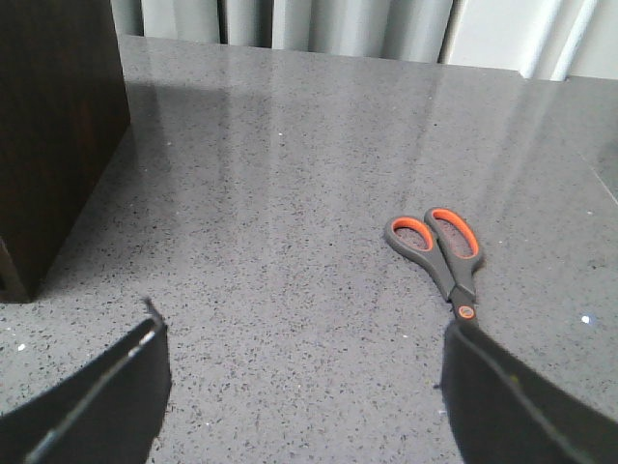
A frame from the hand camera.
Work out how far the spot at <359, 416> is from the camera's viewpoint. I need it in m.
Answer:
~0.29 m
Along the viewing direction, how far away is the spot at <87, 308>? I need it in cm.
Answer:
~33 cm
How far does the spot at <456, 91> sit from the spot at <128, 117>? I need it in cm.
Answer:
~42 cm
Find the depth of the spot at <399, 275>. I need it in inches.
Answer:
~15 in
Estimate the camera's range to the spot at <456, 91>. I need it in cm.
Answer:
~65 cm
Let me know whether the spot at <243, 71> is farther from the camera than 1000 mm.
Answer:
no
